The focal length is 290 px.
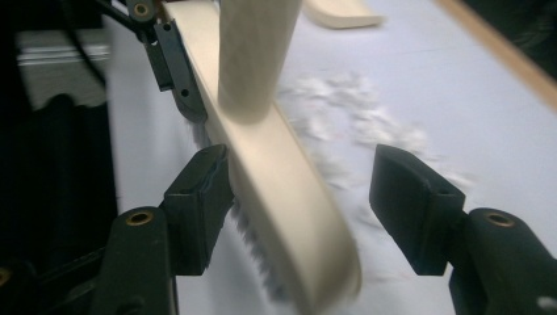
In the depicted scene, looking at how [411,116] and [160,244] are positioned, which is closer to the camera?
[160,244]

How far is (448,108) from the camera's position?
30.6 centimetres

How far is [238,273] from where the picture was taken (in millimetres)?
191

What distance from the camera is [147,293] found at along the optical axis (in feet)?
0.164

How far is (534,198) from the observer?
257mm

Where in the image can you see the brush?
(283,190)

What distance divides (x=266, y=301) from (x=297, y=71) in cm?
22.2

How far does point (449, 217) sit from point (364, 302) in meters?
0.145

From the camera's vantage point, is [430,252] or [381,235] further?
[381,235]

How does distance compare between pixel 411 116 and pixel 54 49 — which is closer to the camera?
pixel 411 116

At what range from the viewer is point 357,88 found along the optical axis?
302 mm

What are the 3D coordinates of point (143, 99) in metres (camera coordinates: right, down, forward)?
(-0.121, -0.054, 0.257)

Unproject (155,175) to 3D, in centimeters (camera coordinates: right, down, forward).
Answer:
(-9.4, 1.3, 22.0)

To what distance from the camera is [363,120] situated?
0.914 feet

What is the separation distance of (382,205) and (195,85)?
0.124 m

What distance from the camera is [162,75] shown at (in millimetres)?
169

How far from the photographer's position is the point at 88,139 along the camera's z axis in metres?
0.279

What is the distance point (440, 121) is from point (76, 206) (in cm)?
35.2
